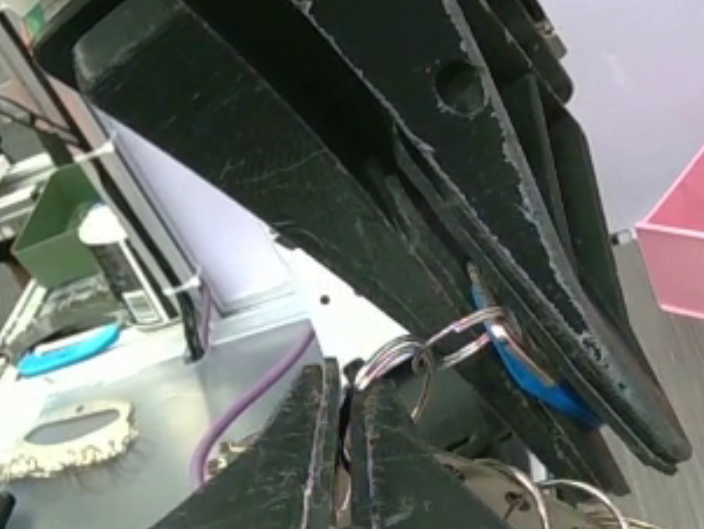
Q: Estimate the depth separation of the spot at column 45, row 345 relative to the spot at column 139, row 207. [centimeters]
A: 16.0
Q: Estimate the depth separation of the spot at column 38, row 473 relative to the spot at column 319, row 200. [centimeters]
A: 61.9
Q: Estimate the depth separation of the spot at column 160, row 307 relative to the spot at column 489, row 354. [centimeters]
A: 70.4
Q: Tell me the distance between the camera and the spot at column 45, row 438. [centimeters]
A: 81.3
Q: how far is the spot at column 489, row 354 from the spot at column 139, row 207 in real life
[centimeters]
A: 66.6
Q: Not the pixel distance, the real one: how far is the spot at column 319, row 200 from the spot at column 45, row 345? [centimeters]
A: 86.1
